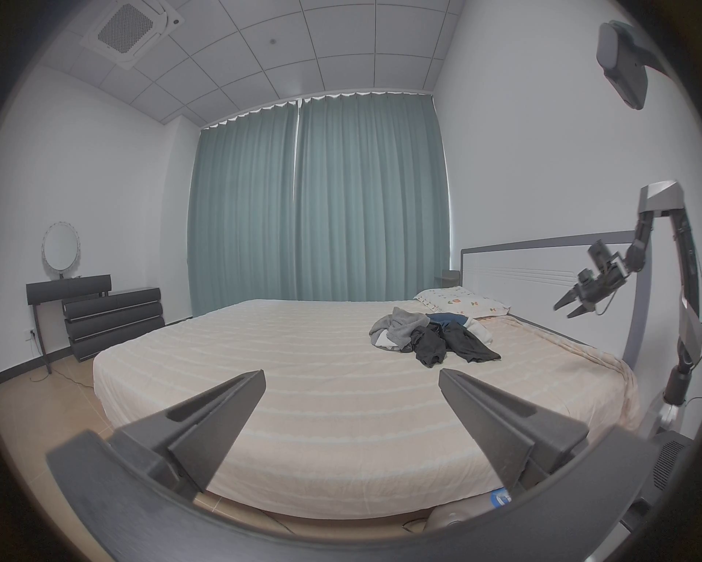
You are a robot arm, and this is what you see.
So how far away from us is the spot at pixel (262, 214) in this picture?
Roughly 200.9 centimeters.
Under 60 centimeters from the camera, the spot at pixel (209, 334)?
No.
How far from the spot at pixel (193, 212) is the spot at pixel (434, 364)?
Roughly 313.0 centimeters.
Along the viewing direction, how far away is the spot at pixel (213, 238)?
Roughly 209.1 centimeters.
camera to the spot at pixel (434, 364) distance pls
Roughly 56.3 centimeters.
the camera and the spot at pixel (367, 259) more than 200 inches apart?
No.
